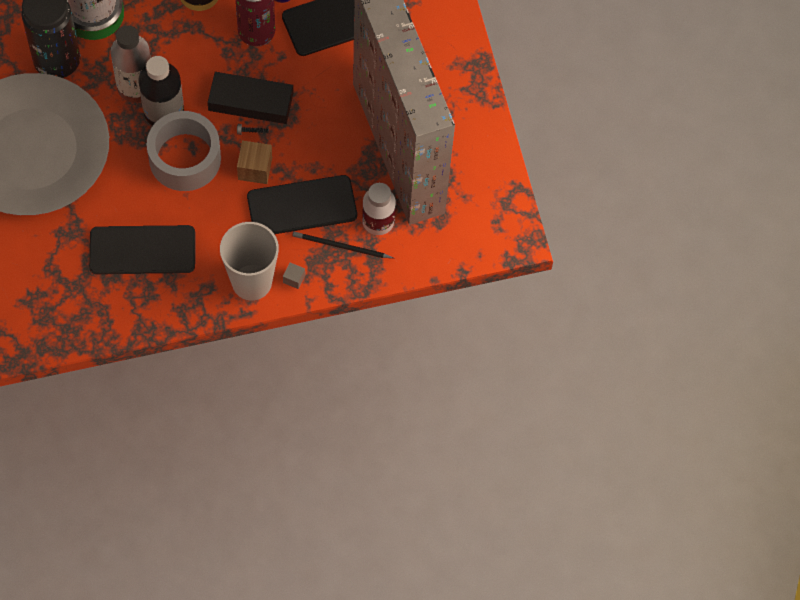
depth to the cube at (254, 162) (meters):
3.1
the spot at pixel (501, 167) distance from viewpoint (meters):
3.2
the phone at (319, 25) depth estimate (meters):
3.2
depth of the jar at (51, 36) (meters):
3.1
